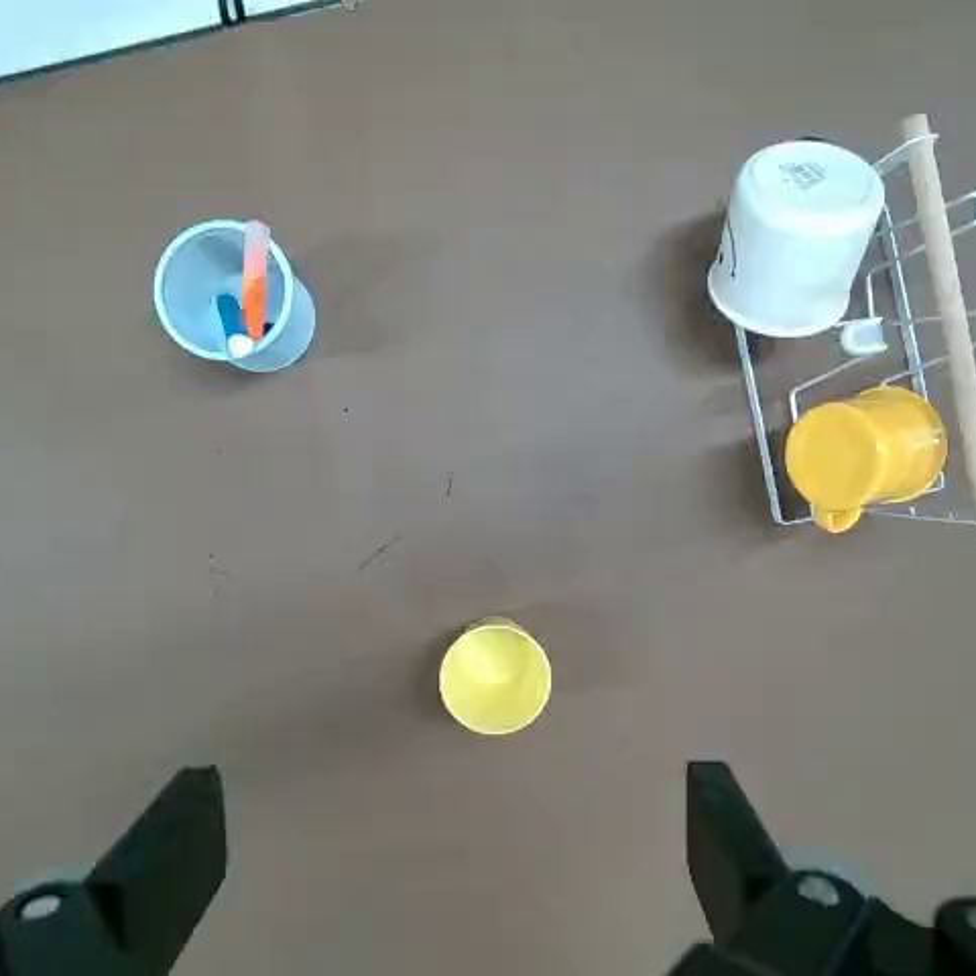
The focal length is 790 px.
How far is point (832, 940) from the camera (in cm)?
8.7
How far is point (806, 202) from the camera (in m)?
0.451
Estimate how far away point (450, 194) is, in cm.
60.4
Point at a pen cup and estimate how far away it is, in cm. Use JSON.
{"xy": [230, 283], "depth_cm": 56.6}
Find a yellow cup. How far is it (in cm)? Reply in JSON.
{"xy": [493, 680], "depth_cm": 60.9}
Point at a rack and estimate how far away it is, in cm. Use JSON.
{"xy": [964, 346], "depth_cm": 44.3}
